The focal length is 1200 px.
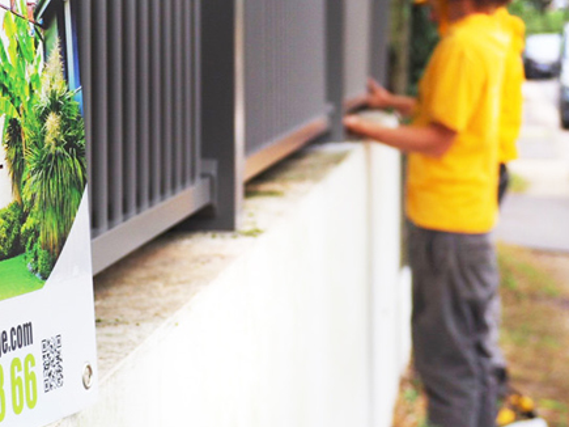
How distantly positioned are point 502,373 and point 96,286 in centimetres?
365

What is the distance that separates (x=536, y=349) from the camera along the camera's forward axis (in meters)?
7.86

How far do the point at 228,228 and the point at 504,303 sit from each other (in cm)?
684

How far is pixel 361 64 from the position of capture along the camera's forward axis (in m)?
6.22

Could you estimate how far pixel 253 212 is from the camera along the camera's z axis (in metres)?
2.87

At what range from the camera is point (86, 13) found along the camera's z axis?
5.89 feet

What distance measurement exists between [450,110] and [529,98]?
1035 inches

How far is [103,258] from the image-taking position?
1925 millimetres

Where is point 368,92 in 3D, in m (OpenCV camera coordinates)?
(0.43, -0.63, 6.26)

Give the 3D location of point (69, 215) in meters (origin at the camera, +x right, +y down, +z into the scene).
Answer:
(-0.25, 0.00, 1.42)

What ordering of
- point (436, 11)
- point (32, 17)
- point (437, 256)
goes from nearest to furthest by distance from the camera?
point (32, 17)
point (437, 256)
point (436, 11)

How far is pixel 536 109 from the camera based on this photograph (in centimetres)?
2769

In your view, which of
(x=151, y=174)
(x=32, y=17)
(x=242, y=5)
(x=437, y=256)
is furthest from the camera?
(x=437, y=256)

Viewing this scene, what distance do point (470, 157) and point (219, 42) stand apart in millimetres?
1867

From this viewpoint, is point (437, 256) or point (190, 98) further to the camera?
point (437, 256)

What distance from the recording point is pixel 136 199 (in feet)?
7.17

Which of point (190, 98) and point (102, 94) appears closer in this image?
point (102, 94)

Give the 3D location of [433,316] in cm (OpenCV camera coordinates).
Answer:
(54, 37, 444)

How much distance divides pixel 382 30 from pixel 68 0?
626cm

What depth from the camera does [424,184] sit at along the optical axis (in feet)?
14.5

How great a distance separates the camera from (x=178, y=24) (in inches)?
93.8

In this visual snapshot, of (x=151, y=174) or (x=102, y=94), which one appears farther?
(x=151, y=174)

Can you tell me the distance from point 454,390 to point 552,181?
40.2 feet
